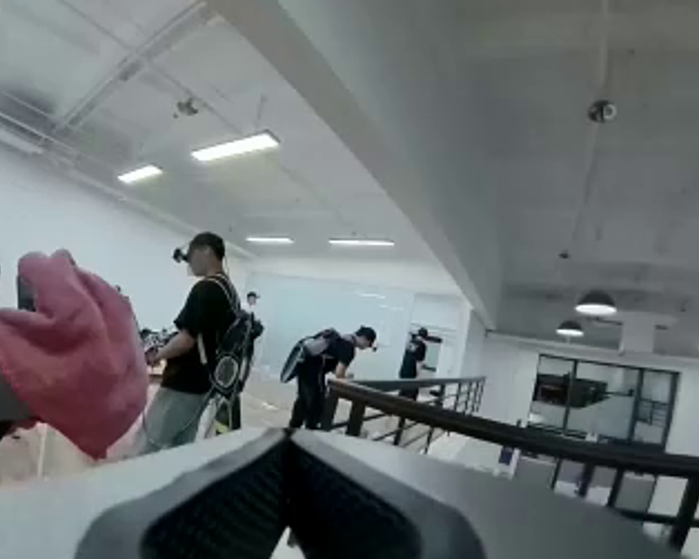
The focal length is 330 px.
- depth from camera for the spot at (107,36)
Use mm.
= 2311
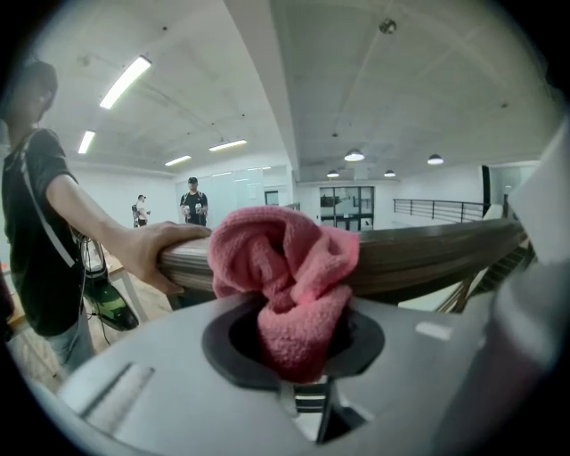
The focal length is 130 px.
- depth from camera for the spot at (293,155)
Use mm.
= 2878
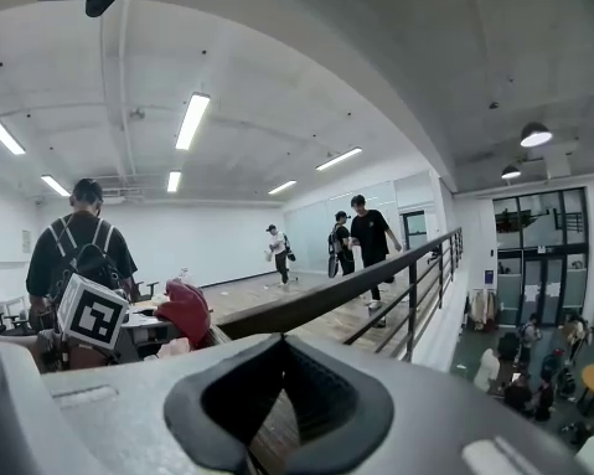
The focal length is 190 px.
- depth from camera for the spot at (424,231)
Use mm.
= 6374
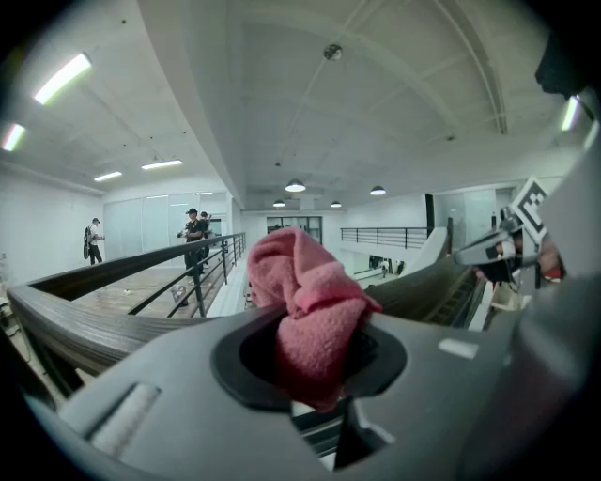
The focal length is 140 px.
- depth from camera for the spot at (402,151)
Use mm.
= 3772
